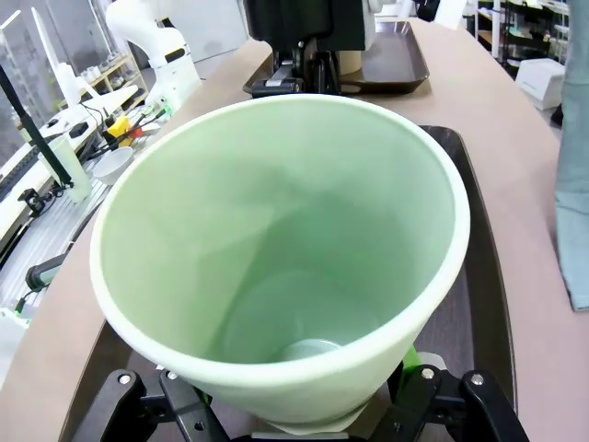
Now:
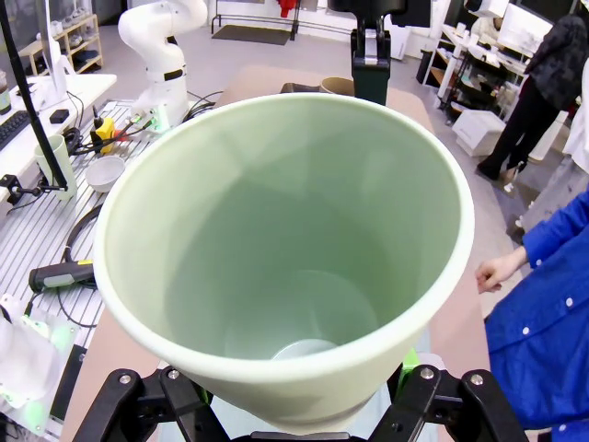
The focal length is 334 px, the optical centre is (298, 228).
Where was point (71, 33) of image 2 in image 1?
[111, 76]
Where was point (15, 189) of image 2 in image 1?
[32, 200]
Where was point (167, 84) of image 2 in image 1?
[170, 66]
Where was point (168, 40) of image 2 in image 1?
[163, 23]
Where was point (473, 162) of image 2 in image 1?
[546, 115]
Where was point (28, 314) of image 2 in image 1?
[19, 311]
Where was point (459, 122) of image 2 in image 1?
[520, 75]
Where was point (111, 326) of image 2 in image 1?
[54, 296]
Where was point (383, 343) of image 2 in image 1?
on the gripper
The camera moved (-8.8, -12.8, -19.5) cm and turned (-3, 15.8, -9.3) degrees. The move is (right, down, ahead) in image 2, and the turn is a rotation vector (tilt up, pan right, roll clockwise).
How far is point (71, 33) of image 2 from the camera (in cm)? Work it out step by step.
Match in image 1: (111, 76)
Lens distortion: too large to triangulate
Estimated depth ≈ 226.9 cm
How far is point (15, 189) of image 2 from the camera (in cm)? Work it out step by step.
Match in image 1: (32, 200)
Lens distortion: too large to triangulate
Estimated depth ≈ 66.3 cm
